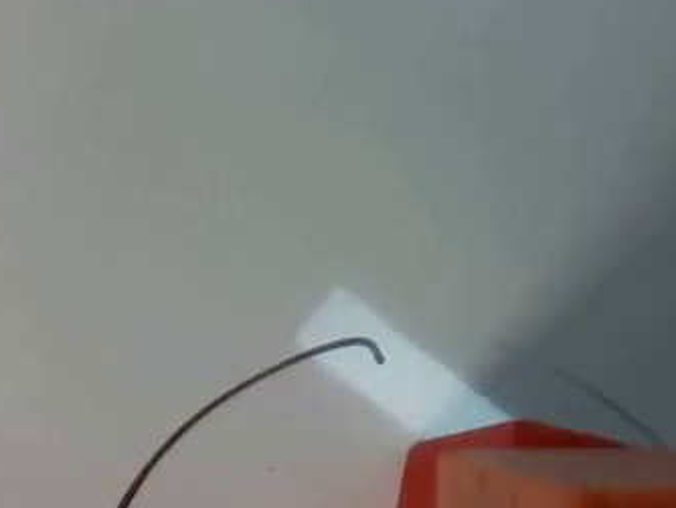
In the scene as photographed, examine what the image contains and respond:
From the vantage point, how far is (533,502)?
10.3 cm

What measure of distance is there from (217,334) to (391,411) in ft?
0.11

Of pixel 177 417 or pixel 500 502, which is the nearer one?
pixel 500 502

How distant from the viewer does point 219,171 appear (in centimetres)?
22.6

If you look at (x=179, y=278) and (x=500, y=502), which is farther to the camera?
(x=179, y=278)

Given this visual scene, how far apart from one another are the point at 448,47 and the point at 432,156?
0.91 inches

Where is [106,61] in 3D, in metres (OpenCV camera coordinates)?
(-0.043, -0.036, 0.228)

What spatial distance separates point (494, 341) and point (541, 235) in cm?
2.3

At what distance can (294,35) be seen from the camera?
23.7cm

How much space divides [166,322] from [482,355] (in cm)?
5.8

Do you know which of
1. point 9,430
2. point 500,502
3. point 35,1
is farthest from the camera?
point 35,1

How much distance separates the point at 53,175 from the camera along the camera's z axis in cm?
22.0

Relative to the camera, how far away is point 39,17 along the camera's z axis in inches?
8.95

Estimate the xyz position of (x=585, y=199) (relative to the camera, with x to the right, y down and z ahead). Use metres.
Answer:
(0.047, -0.010, 0.240)

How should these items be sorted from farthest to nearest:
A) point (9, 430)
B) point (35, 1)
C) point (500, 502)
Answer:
point (35, 1) → point (9, 430) → point (500, 502)

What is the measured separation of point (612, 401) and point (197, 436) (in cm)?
7.6

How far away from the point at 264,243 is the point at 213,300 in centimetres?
1.4

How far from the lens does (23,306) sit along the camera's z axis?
212 millimetres

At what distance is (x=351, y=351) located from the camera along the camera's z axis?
0.22m

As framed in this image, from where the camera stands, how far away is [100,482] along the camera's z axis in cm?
20.7

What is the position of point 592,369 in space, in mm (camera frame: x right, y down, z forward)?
(46, 21, 231)

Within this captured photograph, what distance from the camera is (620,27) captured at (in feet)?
0.82
